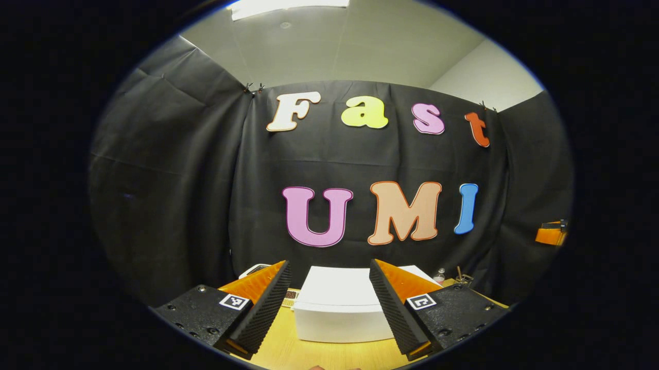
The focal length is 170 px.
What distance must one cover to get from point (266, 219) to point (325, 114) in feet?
2.095

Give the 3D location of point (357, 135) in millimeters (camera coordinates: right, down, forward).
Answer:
(128, -265, 696)

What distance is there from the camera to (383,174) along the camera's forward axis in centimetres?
63.9

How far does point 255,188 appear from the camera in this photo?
0.712 meters

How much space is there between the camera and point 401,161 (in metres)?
0.645

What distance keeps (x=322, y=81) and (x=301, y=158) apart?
2.034ft

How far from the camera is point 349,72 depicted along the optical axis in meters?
1.311

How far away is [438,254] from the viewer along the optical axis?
0.595 m

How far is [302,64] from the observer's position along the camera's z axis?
1039mm

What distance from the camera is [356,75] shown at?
131.1 centimetres

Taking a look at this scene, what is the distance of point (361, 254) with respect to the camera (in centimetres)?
61.4

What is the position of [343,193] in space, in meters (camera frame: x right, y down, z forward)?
(0.058, 0.025, 0.644)

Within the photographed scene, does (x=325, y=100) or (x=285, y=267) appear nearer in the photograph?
(x=285, y=267)

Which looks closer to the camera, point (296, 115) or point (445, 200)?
point (445, 200)

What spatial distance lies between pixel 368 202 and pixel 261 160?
21.42 inches

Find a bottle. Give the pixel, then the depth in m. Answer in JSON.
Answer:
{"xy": [439, 275], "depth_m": 0.548}

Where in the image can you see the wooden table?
(319, 354)

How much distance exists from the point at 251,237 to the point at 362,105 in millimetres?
920

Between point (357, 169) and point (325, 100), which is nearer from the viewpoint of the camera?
point (357, 169)

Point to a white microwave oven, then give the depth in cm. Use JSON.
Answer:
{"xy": [340, 310], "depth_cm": 27.5}
